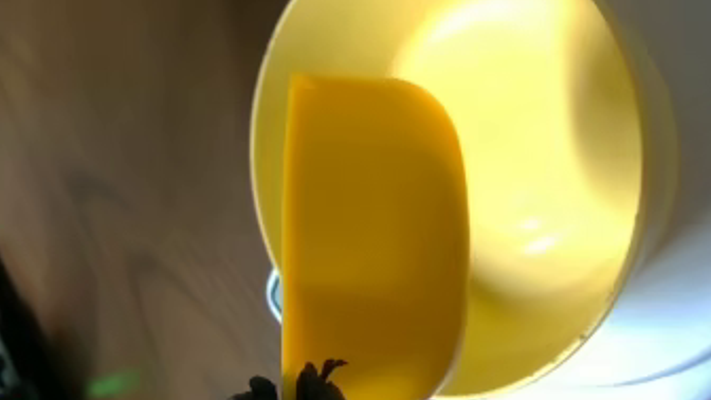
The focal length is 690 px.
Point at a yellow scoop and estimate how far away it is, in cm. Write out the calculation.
Pixel: (375, 191)
Opposite edges: (284, 244), (468, 244)
Span in the image = 468 − 284 = 184 px
True span ≈ 3.2 cm
Distance = focal length × true span ÷ span in the image = 690 × 3.2 ÷ 184 = 12.0 cm
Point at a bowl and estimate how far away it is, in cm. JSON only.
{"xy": [447, 7], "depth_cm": 19.3}
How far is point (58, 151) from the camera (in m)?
0.53
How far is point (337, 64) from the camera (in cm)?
21.3
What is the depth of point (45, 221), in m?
0.56
